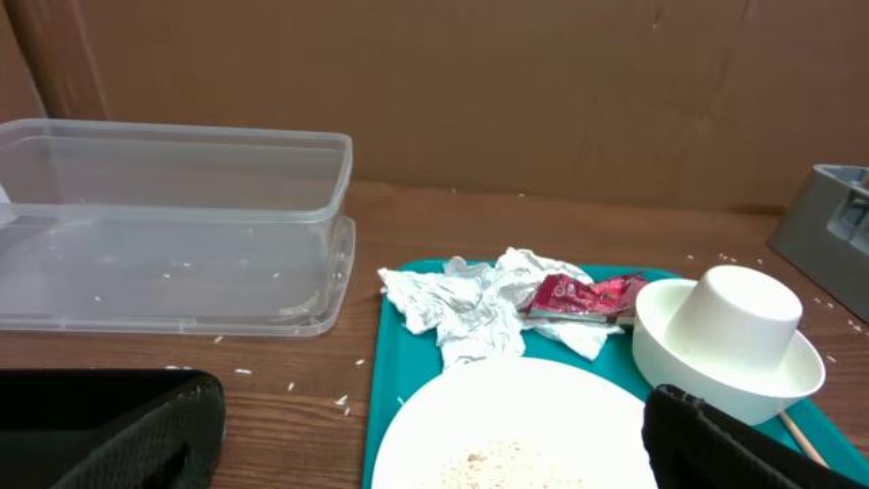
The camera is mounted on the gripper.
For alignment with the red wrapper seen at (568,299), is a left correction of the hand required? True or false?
false
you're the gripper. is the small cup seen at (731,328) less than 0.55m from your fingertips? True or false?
true
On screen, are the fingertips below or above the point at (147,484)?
The fingertips appear above the point at (147,484) in the photo.
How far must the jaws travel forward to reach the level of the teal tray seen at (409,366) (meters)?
0.180m ahead.
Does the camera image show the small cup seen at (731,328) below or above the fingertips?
In the camera image, the small cup seen at (731,328) is above the fingertips.
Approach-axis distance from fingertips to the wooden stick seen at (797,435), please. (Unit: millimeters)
Roughly 136mm ahead of the tips.
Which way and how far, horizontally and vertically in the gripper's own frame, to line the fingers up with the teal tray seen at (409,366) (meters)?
To line the gripper up with the teal tray seen at (409,366) in its own frame, it should move 0.019m to the left and 0.149m down.
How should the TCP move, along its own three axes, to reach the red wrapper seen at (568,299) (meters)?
Go 0.104m to the right, 0.117m down and 0.220m forward.
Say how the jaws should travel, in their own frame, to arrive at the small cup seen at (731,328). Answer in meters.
The TCP reaches the small cup seen at (731,328) after a tool-frame translation of 0.188m to the right, 0.097m down and 0.156m forward.
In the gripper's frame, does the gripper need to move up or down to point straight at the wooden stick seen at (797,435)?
Move down.
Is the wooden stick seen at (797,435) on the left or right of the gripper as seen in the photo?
Right, no doubt.
